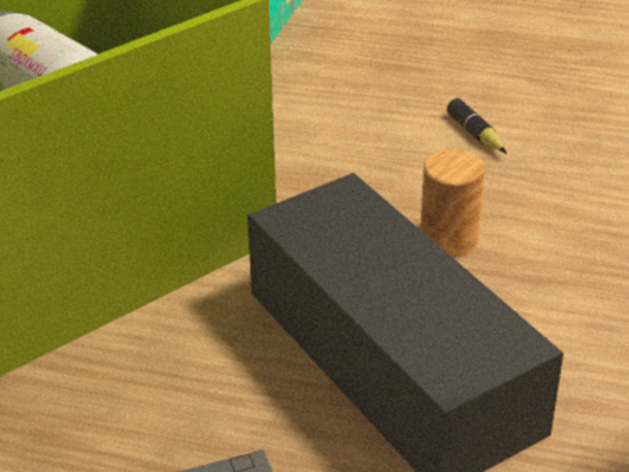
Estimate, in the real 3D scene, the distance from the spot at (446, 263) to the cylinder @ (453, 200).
That's roughly 0.102 m.
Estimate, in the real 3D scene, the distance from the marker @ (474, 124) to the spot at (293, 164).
That's roughly 0.165 m.
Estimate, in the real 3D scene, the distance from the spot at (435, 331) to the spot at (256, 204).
That's roughly 0.221 m.
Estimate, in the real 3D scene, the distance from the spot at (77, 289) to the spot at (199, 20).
That's roughly 0.214 m.
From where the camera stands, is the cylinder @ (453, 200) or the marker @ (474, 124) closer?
It's the cylinder.
